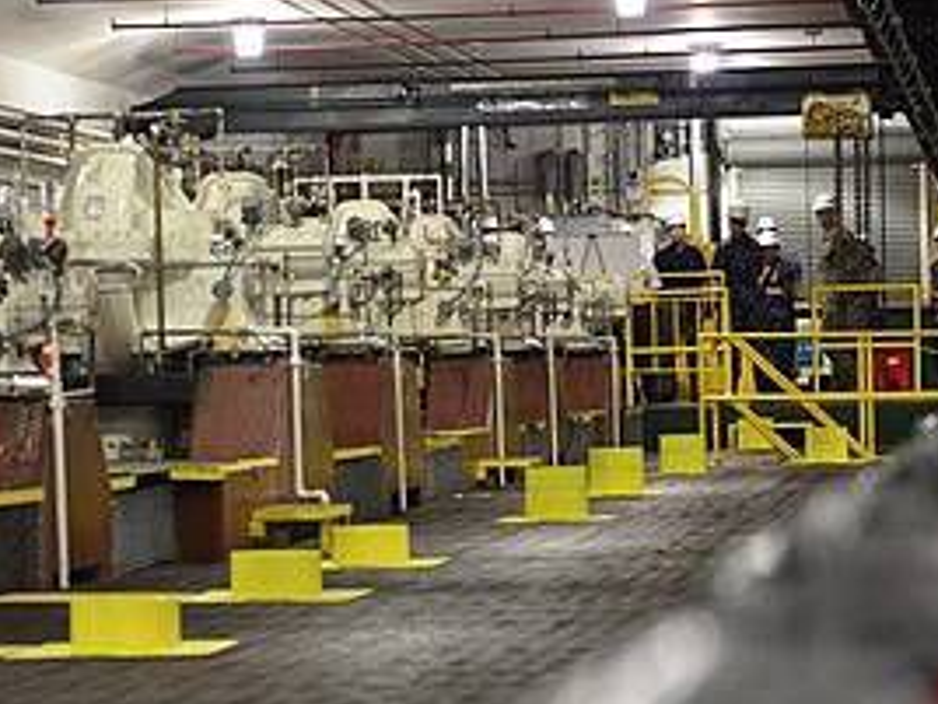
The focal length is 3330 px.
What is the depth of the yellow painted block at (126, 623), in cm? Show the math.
Endpoints: (69, 623), (183, 623)
Physical size ≈ 33.9 cm
Size in the image = 183 - 69 = 114 px
Distance = focal length * physical size / size in the image = 3330 * 33.9 / 114 = 990.2 cm
